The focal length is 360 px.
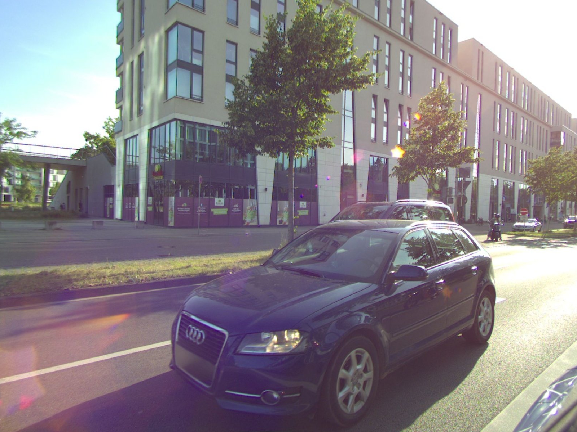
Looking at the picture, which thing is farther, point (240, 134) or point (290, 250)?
point (240, 134)

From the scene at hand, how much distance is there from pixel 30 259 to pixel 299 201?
21.4 meters

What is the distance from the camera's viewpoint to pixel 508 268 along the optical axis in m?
10.5

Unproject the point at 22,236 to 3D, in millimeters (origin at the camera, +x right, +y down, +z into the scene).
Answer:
(-11838, 889, 15341)

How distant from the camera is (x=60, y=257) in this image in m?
11.0

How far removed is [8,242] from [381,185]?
31873 mm

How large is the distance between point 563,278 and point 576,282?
1.66 ft

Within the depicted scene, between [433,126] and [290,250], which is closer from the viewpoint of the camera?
[290,250]

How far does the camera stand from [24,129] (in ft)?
105

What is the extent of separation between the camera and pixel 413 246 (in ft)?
13.2

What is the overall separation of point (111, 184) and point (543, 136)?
79.9 meters

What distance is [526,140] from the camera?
220ft

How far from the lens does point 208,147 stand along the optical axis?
79.0ft

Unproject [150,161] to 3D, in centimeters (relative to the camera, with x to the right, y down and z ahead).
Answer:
(-1019, -391, 2583)

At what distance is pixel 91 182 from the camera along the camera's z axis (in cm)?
3795

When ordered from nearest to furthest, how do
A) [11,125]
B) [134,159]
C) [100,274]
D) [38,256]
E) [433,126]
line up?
[100,274]
[38,256]
[433,126]
[134,159]
[11,125]

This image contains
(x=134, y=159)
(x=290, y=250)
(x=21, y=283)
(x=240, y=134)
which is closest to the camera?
(x=290, y=250)

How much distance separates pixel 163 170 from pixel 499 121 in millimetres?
55205

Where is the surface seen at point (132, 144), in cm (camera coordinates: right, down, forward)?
(-1278, -561, 2854)

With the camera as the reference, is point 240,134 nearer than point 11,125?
Yes

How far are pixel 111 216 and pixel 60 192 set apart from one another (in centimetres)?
2694

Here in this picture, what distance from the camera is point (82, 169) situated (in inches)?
1630

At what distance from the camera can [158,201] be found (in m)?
24.3
